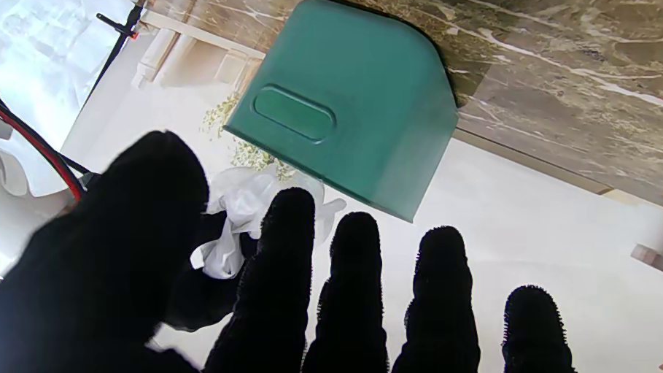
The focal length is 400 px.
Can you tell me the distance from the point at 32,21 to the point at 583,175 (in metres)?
2.44

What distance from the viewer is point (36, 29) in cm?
191.2

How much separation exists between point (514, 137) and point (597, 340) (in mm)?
284

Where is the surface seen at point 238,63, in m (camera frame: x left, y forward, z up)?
(0.208, 0.893, 0.276)

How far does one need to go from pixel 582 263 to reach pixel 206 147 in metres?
0.73

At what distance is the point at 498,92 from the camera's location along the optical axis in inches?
14.60

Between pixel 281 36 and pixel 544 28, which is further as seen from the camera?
pixel 281 36

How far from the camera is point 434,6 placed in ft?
0.93

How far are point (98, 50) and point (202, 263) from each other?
178.2cm

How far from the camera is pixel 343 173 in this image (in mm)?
313

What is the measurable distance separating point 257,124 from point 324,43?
0.292 ft

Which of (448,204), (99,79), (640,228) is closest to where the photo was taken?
(640,228)

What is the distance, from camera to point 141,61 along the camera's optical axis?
3.513ft

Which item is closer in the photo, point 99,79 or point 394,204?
point 394,204

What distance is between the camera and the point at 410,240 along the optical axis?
0.65 meters

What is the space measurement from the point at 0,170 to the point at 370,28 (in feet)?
0.97

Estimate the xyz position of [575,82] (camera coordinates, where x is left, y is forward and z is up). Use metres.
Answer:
(-0.172, 0.285, 0.074)

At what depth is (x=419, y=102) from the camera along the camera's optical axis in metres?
0.34

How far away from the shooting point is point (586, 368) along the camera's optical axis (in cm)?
50.7

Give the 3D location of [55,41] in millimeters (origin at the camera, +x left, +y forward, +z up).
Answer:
(1299, 1836, 683)

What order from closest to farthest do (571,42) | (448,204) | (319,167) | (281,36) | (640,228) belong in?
(571,42), (319,167), (281,36), (640,228), (448,204)

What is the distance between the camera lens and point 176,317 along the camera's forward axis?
32.1 cm
